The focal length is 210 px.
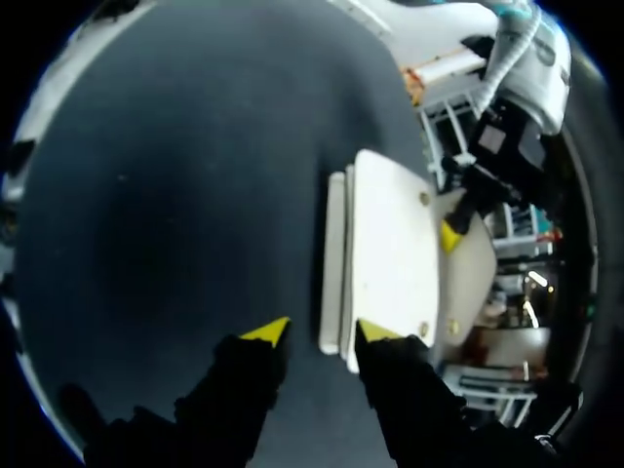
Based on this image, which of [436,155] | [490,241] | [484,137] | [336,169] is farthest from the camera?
[436,155]

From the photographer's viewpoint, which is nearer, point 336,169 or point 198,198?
point 198,198

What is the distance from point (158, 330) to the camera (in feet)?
0.345

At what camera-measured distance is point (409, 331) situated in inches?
7.47

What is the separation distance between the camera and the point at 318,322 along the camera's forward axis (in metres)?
0.199

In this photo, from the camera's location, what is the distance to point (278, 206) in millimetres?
183

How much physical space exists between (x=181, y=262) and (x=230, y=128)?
124 mm

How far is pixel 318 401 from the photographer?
188 millimetres

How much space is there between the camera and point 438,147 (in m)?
2.741

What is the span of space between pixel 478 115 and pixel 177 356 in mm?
3742

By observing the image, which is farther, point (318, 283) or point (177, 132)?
point (318, 283)

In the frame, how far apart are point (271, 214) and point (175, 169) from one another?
9.4 cm

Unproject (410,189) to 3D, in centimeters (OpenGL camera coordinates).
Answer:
(10.0, 5.9, -21.2)

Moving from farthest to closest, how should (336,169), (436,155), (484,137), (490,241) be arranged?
(436,155)
(336,169)
(490,241)
(484,137)

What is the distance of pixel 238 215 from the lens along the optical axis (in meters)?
0.158

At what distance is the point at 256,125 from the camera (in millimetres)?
173

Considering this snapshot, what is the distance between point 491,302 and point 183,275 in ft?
14.632

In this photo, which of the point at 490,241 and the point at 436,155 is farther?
the point at 436,155

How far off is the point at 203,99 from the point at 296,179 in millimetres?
128

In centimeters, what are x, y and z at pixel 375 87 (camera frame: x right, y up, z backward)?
(11.9, 34.3, -35.3)

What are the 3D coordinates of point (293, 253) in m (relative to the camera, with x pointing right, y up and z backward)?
(-0.026, -0.010, -0.190)

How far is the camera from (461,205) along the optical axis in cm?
18.6
